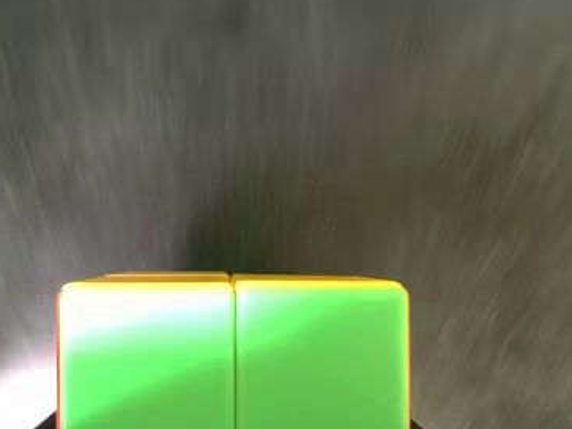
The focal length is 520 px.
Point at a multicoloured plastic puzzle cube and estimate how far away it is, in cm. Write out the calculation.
Location: (234, 417)
Edges: (59, 402), (408, 402)
Apparent span = 408 − 59 = 349 px
True span ≈ 5.3 cm
Distance from the camera = focal length × true span ÷ apparent span = 520 × 5.3 ÷ 349 = 7.9 cm
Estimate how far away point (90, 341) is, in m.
0.077
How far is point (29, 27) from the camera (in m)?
0.160
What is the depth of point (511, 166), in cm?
16.3
